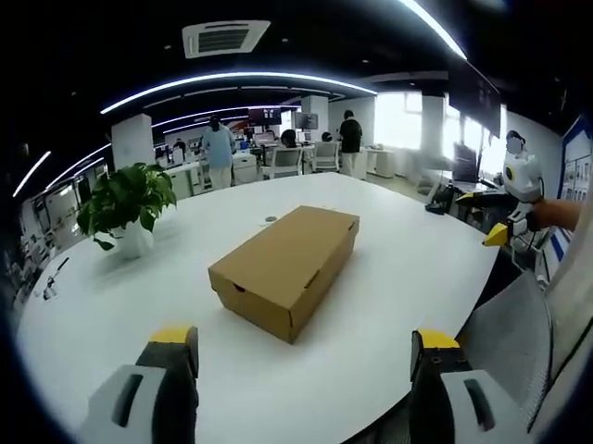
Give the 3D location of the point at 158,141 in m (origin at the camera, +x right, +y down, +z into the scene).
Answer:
(-4.716, -3.181, 4.322)

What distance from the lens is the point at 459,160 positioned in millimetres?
751

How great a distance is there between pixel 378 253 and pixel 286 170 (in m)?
2.361

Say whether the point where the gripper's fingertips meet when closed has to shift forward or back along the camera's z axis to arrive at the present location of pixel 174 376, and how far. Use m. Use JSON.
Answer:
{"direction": "back", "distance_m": 0.073}

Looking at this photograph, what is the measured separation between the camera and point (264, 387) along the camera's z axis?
0.668 ft

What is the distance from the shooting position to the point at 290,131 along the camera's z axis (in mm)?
2221

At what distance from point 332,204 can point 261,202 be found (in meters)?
0.296

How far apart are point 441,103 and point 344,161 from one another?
2919mm

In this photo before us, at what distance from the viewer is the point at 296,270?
277mm

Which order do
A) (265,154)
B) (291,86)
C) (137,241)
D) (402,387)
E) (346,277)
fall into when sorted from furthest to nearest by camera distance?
(291,86)
(265,154)
(137,241)
(346,277)
(402,387)

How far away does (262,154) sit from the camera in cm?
318.0

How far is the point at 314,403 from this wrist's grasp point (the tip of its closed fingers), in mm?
167

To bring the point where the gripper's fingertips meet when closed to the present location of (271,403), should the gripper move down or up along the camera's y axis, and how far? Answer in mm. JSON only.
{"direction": "down", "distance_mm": 157}

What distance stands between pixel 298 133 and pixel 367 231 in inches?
138.31

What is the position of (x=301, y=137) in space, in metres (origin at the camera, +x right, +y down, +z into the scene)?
(-0.087, -2.032, 3.445)

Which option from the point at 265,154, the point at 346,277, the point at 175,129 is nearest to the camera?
the point at 346,277

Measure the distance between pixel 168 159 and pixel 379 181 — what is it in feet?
18.423

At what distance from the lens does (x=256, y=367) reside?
22.9cm

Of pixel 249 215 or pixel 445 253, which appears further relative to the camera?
pixel 249 215

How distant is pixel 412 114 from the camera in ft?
11.422

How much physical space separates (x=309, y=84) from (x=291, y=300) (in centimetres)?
567.4

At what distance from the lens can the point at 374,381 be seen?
0.668 feet

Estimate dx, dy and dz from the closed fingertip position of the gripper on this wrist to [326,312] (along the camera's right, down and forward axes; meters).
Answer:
(0.038, 0.072, 0.195)

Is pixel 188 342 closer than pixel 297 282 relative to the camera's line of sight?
Yes

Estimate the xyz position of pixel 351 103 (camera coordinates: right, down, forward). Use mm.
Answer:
(1379, -4179, 4720)

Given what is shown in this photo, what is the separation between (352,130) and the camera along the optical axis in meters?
3.014

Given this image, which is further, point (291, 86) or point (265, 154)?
point (291, 86)
